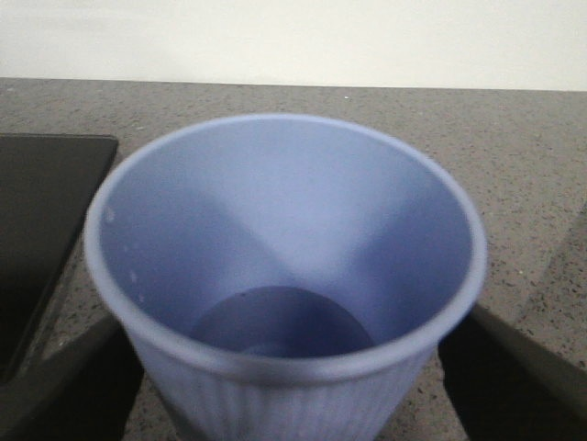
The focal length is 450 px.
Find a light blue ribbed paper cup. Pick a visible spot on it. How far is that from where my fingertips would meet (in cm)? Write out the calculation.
Where the fingertips would meet: pixel (299, 333), depth ~ 11.7 cm
Light blue ribbed paper cup: pixel (284, 262), depth ~ 15.1 cm
Forward = object depth - fingertip depth = 15.1 - 11.7 = 3.4 cm
Right of the fingertips ~ -0.5 cm
Down from the fingertips ~ -1.5 cm
Straight-line distance = sqrt(forward**2 + right**2 + down**2) = sqrt(3.4**2 + (-0.5)**2 + (-1.5)**2) = 3.7 cm
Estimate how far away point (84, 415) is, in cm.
8.4
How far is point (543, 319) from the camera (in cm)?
21.9
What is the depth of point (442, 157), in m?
0.333
